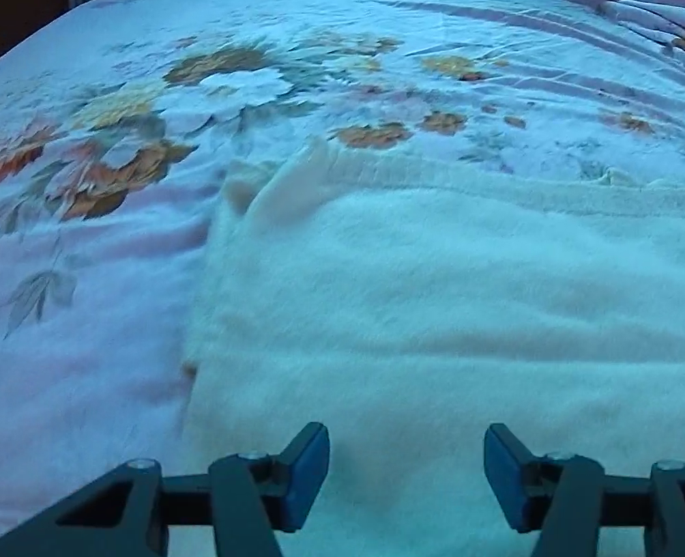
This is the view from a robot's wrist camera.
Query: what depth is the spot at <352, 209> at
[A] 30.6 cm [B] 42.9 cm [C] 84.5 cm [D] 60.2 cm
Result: [A] 30.6 cm
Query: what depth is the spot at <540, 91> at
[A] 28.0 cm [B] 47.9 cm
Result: [B] 47.9 cm
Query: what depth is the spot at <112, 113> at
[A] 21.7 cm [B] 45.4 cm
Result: [B] 45.4 cm
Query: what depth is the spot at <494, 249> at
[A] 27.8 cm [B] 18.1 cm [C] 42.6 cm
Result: [A] 27.8 cm
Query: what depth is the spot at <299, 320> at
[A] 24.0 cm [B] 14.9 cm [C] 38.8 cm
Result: [A] 24.0 cm
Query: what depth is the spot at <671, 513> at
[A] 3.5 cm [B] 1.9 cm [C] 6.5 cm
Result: [C] 6.5 cm
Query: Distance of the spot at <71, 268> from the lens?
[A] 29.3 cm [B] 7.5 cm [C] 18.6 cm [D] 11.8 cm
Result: [A] 29.3 cm
